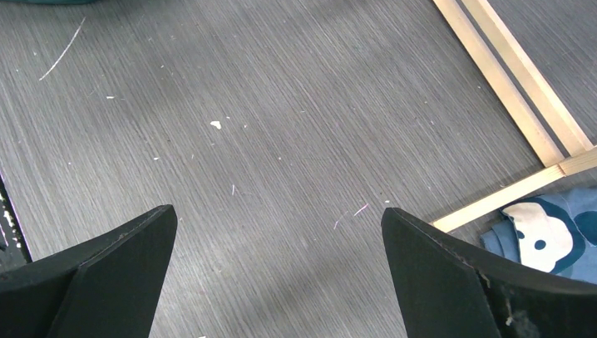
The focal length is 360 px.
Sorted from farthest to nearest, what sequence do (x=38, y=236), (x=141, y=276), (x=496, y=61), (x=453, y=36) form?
(x=453, y=36), (x=496, y=61), (x=38, y=236), (x=141, y=276)

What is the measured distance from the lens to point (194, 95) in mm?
342

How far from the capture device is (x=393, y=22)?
14.88 inches

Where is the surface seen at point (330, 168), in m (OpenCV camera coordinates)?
(0.029, -0.001, 0.330)

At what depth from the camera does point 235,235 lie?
30.8 cm

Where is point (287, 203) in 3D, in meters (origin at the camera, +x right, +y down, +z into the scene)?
(-0.010, 0.030, 0.318)

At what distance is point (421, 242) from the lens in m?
0.11

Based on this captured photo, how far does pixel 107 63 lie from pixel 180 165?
5.20 inches

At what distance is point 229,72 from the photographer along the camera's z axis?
0.35m

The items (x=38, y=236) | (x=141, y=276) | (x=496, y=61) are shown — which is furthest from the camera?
(x=496, y=61)

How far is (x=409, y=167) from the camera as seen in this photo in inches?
13.18

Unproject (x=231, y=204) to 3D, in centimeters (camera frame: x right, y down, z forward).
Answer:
(-5.9, 3.2, 31.5)

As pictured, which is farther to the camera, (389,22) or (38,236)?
(389,22)

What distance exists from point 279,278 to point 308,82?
0.19 metres

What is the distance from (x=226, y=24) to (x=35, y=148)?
0.22 meters

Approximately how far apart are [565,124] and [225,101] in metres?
0.29

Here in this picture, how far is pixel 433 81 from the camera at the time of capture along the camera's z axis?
361 millimetres

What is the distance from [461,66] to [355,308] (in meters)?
0.26

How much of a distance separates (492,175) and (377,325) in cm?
17.3

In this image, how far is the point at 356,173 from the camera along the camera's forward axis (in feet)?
1.08

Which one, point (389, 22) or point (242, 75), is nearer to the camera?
point (242, 75)

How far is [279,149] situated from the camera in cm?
33.2

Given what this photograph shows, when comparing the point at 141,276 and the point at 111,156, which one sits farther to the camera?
the point at 111,156
